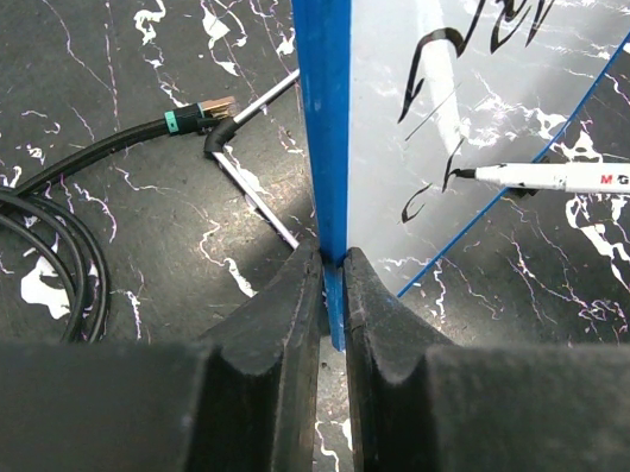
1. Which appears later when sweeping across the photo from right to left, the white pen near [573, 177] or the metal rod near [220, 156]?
The metal rod
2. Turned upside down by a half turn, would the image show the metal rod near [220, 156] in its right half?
Yes
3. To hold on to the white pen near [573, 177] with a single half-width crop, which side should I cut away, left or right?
Left
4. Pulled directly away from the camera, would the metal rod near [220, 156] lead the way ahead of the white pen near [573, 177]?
Yes
